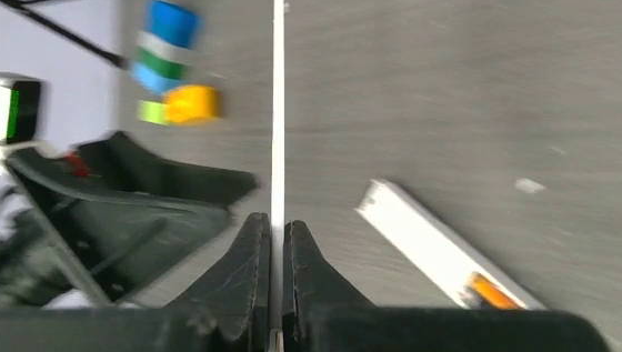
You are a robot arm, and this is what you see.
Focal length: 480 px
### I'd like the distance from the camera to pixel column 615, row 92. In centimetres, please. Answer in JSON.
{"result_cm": 27.7}

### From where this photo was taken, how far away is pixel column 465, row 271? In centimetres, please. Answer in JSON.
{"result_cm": 31.0}

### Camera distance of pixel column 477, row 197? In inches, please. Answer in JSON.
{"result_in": 13.0}

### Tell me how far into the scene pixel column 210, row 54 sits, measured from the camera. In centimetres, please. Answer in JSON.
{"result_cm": 53.4}

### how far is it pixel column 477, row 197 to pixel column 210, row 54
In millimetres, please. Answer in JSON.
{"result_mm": 339}

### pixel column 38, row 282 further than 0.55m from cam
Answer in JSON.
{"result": false}

